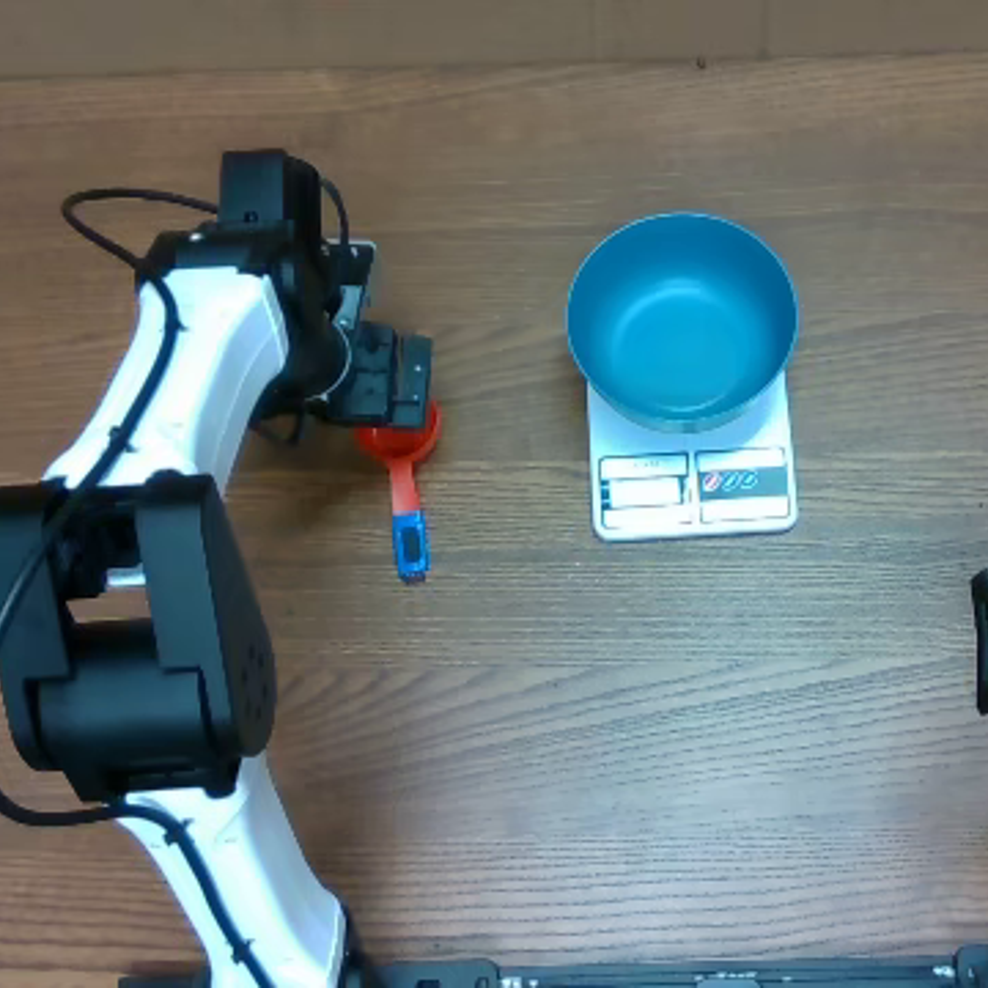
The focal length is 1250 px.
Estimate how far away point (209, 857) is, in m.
0.570
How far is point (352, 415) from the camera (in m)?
0.832
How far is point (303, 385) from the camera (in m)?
0.785
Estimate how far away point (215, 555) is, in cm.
49.7
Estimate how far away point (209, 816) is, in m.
0.549
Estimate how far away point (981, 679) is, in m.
0.726
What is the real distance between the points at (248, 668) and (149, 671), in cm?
4.0
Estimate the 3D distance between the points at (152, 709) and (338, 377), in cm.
34.7
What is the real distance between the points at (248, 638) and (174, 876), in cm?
13.7
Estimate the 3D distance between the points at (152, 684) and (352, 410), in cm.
35.4
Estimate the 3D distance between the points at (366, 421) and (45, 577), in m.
0.363
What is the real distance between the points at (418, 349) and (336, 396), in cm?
7.1
